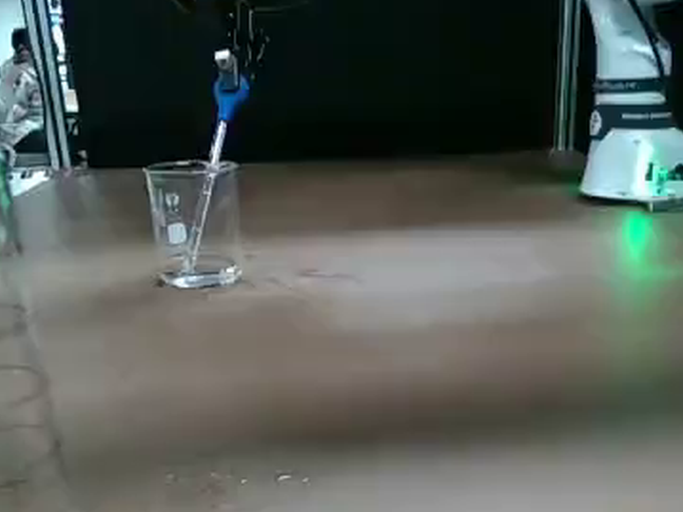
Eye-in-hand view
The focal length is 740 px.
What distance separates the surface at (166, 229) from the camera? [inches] Around 30.8 inches.
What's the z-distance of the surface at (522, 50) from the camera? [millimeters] Around 1746 millimeters.
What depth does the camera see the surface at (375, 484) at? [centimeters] Around 39.4 centimeters.
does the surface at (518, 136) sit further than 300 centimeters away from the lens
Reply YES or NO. NO.
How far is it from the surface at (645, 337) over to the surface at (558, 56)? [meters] Around 1.321 meters.
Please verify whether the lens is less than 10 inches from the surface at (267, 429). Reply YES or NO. NO.
